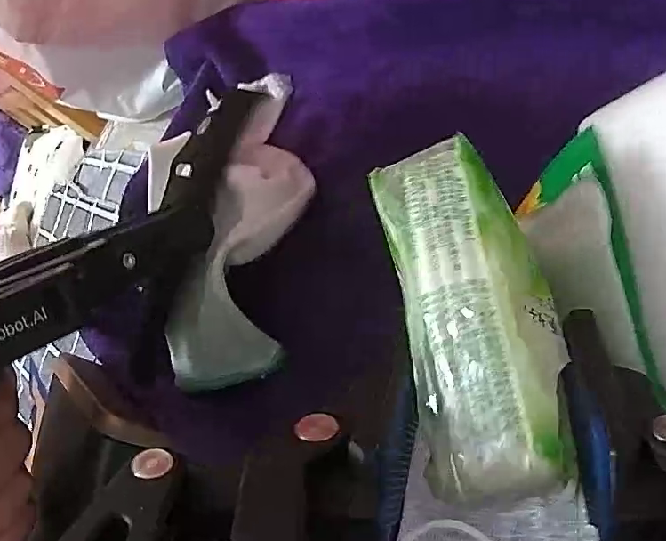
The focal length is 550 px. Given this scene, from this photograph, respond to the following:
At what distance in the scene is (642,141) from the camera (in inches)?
4.71

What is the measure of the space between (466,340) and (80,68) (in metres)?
0.33

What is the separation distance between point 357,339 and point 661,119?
13.2cm

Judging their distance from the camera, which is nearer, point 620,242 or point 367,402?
point 367,402

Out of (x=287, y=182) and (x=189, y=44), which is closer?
(x=287, y=182)

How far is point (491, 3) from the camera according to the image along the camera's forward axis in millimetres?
184

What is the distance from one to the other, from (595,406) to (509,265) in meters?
0.03

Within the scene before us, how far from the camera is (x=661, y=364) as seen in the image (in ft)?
0.35

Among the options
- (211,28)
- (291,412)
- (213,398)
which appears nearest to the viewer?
(291,412)

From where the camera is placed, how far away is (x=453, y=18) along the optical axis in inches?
7.93

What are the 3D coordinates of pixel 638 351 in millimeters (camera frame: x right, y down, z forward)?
(66, 20, 106)

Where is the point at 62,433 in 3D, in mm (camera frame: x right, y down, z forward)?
(-127, 76, 221)

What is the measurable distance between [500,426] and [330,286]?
13.7cm

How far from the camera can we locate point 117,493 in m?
0.07

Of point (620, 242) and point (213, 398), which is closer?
point (620, 242)

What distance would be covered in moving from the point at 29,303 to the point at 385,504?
12.3cm

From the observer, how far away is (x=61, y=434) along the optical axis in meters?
0.22

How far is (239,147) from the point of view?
234 mm

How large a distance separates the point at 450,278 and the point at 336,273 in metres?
0.12

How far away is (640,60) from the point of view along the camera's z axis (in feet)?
0.50

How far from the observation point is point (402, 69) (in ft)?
0.77

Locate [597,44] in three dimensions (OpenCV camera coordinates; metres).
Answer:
(0.090, -0.079, 0.163)

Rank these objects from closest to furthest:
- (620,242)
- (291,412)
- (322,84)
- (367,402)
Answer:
(367,402), (620,242), (291,412), (322,84)
